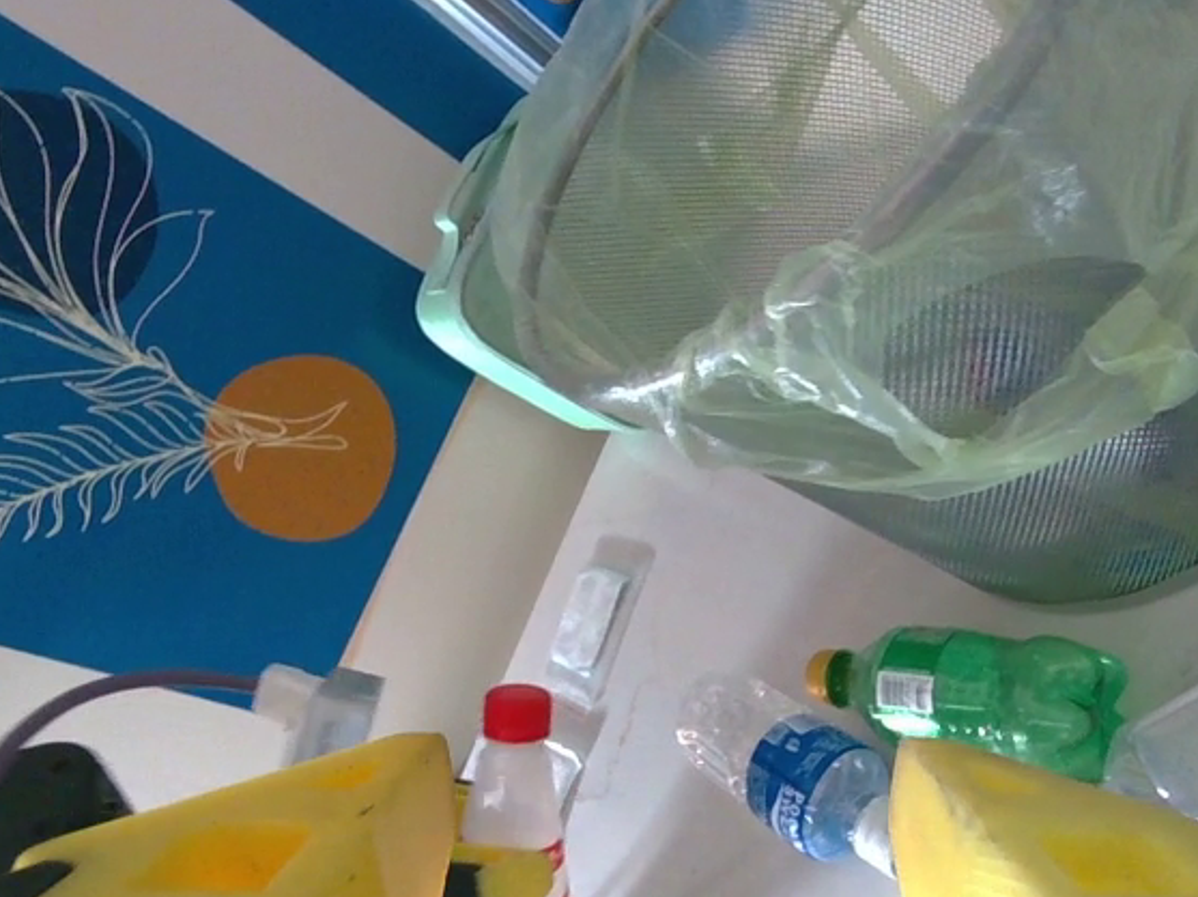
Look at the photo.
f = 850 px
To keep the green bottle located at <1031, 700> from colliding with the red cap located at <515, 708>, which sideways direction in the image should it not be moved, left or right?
Left
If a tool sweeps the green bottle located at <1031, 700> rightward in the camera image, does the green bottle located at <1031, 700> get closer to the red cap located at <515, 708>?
No
